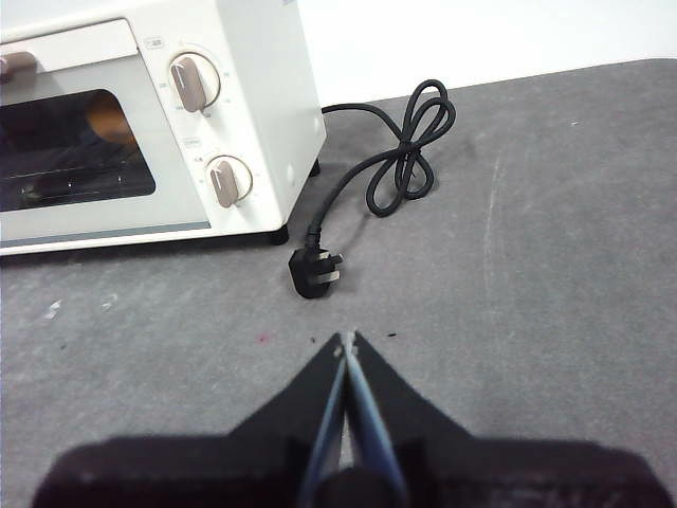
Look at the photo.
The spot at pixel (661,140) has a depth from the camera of 466 millimeters.
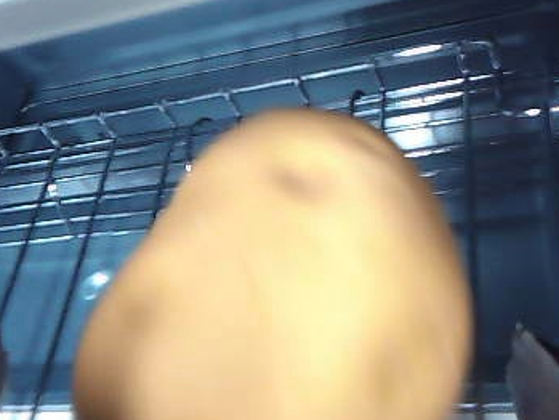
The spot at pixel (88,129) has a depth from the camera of 346 millimeters.
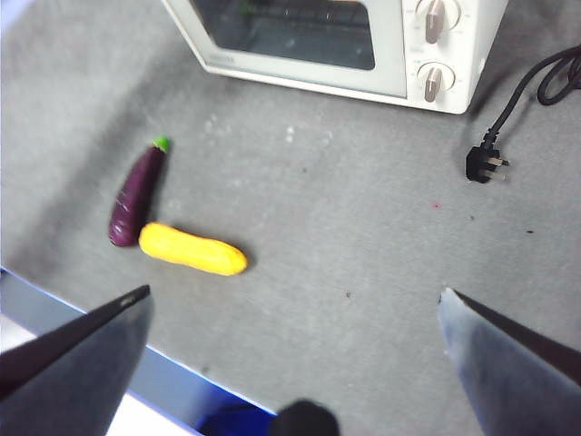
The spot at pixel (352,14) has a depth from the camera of 393 millimeters.
